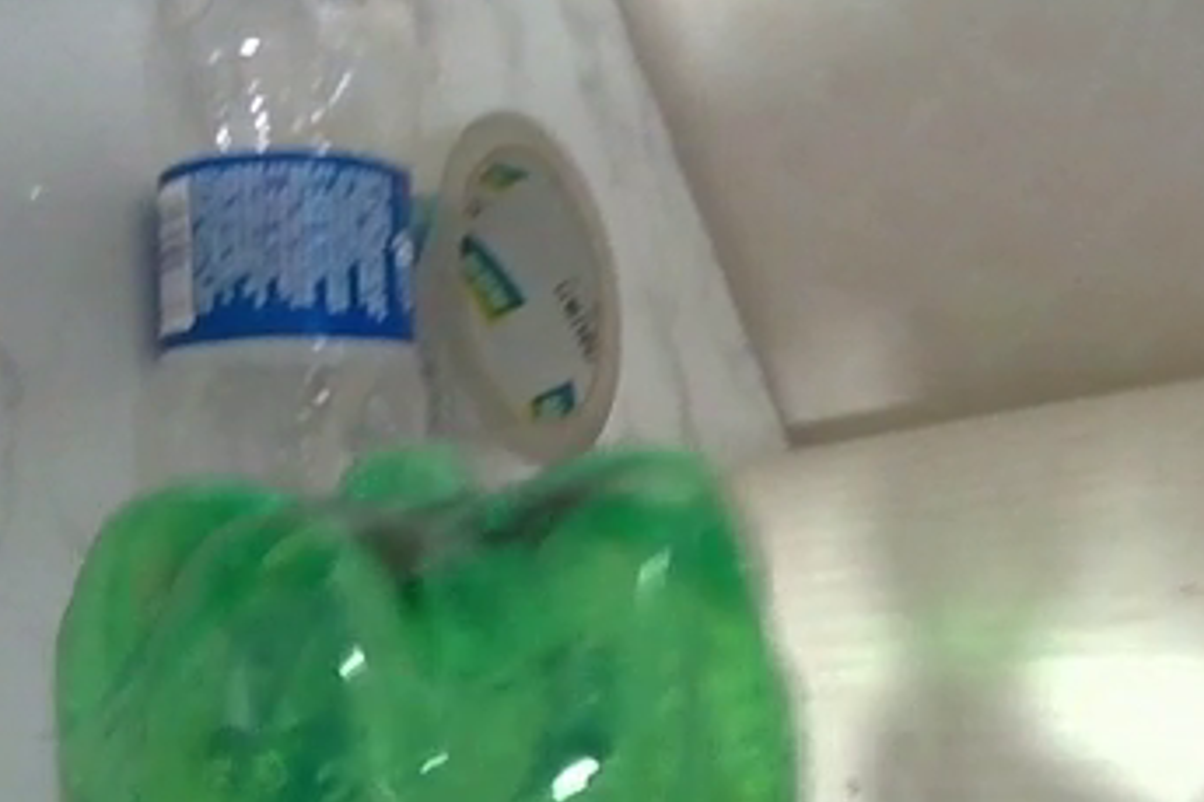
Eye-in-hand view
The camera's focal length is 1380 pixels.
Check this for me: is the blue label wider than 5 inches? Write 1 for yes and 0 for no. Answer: 0
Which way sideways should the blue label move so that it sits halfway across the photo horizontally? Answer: right
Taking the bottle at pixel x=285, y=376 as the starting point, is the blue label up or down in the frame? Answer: up
